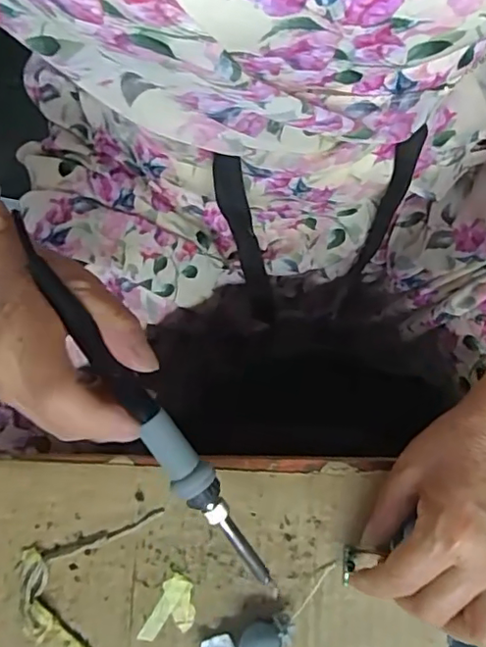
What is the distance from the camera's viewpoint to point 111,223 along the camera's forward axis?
0.43m

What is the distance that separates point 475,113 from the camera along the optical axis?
352 mm

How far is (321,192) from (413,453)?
0.18m

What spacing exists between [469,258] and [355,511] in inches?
8.02

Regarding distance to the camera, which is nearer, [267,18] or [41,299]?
[267,18]

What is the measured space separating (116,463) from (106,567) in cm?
6.2

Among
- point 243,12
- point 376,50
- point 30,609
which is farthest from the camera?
point 30,609

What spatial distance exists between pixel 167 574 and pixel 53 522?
7.6 cm

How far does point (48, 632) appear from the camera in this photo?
1.113 ft

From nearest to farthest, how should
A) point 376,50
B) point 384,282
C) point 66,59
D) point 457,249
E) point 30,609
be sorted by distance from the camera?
point 376,50 < point 66,59 < point 30,609 < point 457,249 < point 384,282

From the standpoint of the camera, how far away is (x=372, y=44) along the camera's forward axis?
0.643 ft

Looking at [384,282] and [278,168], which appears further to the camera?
[384,282]

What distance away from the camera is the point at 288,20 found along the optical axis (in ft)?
0.60

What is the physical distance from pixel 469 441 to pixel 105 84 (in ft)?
0.83

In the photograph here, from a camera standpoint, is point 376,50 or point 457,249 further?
point 457,249

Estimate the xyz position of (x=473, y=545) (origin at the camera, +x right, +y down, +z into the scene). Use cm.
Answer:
(11.1, 10.6, 26.9)

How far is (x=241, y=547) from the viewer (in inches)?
11.71

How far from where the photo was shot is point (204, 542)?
0.35m

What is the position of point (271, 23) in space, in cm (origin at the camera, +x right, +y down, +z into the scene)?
(1.0, -9.9, 18.3)

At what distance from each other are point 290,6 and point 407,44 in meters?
0.05

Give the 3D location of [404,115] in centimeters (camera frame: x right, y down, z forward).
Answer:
(8.5, -11.0, 29.1)

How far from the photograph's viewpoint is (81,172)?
435mm

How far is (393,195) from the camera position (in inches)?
14.76
